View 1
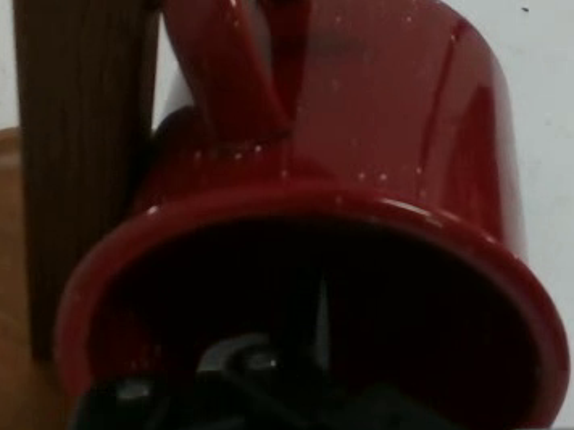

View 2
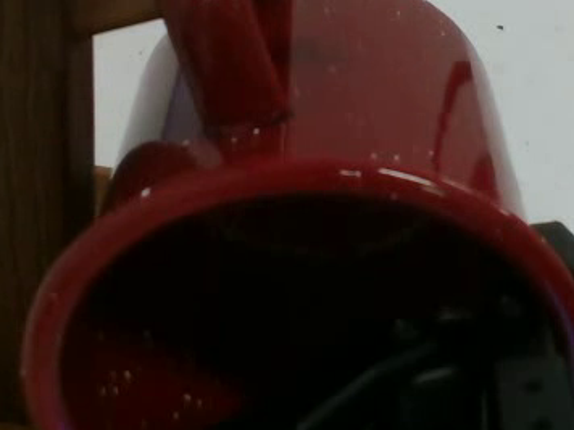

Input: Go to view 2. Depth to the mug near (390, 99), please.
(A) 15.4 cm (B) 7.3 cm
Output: A
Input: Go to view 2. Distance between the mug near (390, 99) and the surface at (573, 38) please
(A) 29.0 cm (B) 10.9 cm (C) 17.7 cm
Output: A
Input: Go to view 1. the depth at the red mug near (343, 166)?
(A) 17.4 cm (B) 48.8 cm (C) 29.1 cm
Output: A
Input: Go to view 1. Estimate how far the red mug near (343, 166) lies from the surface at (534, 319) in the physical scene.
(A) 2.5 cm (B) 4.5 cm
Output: B
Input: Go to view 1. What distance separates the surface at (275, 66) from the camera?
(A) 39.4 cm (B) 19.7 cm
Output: B
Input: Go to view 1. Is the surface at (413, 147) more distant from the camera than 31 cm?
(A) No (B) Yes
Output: A
